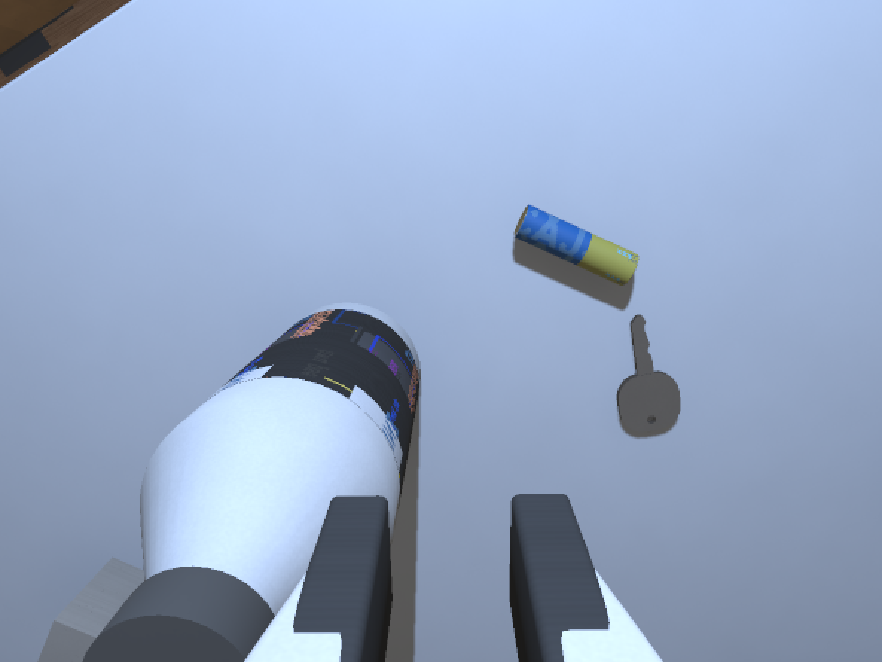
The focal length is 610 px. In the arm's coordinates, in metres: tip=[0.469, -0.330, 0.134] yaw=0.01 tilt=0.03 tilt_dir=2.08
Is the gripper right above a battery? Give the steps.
Battery: pixel (576, 246)
Where the gripper would land: (453, 318)
Offset right in the picture ≈ 0.049 m
Offset up in the picture ≈ 0.033 m
Picture right, in the arm's axes = (cos(yaw), sin(yaw)) = (cos(0.01), sin(0.01)) = (1.000, 0.010)
Picture up, in the arm's axes = (-sin(yaw), cos(yaw)) = (-0.010, 1.000)
Move = offset right × picture right + offset up × picture up = 0.049 × (1.000, 0.010) + 0.033 × (-0.010, 1.000) = (0.049, 0.033) m
Target = tip + move = (0.469, -0.330) + (0.049, 0.033) = (0.518, -0.297) m
Length of the move = √(0.049² + 0.033²) = 0.059 m
Lined up (within 0.02 m)? 0.059 ≥ 0.02, so no
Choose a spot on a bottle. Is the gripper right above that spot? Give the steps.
Bottle: pixel (255, 502)
Where the gripper would land: (453, 318)
Offset right in the picture ≈ -0.041 m
Offset up in the picture ≈ -0.007 m
Picture right, in the arm's axes = (cos(yaw), sin(yaw)) = (cos(0.01), sin(0.01)) = (1.000, 0.010)
Picture up, in the arm's axes = (-sin(yaw), cos(yaw)) = (-0.010, 1.000)
Move = offset right × picture right + offset up × picture up = -0.041 × (1.000, 0.010) + (-0.007) × (-0.010, 1.000) = (-0.041, -0.007) m
Target = tip + move = (0.469, -0.330) + (-0.041, -0.007) = (0.428, -0.337) m
Length of the move = √((-0.041)² + (-0.007)²) = 0.042 m
Lined up (within 0.02 m)? 0.042 ≥ 0.02, so no
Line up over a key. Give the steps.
Key: pixel (647, 389)
Where the gripper would land: (453, 318)
Offset right in the picture ≈ 0.086 m
Offset up in the picture ≈ -0.031 m
Picture right, in the arm's axes = (cos(yaw), sin(yaw)) = (cos(0.01), sin(0.01)) = (1.000, 0.010)
Picture up, in the arm's axes = (-sin(yaw), cos(yaw)) = (-0.010, 1.000)
Move = offset right × picture right + offset up × picture up = 0.086 × (1.000, 0.010) + (-0.031) × (-0.010, 1.000) = (0.086, -0.030) m
Target = tip + move = (0.469, -0.330) + (0.086, -0.030) = (0.555, -0.360) m
Length of the move = √(0.086² + (-0.030)²) = 0.091 m
Lined up already (within 0.02 m)? 0.091 ≥ 0.02, so no
